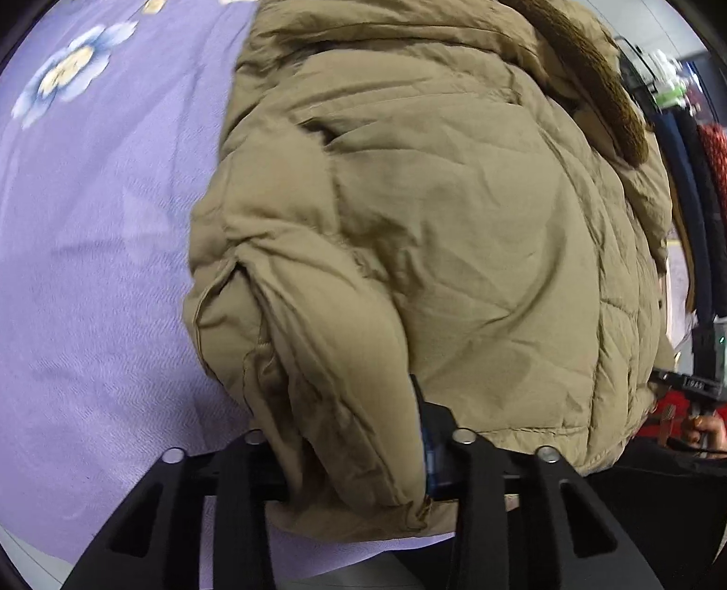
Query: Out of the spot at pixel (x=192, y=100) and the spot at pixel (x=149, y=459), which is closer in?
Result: spot at pixel (x=149, y=459)
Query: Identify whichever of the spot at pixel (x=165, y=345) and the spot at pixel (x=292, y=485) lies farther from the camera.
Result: spot at pixel (x=165, y=345)
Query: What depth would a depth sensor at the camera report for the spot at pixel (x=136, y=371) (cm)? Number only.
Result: 10.3
